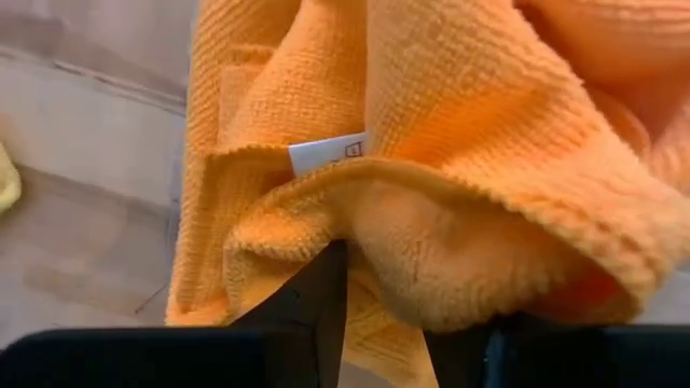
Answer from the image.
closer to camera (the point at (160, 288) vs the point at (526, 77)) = point at (526, 77)
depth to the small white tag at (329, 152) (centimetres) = 10
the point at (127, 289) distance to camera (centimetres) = 15
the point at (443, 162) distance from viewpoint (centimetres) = 8
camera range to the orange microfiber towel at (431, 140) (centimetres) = 8
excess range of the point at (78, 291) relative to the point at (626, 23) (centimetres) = 8
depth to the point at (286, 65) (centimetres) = 10
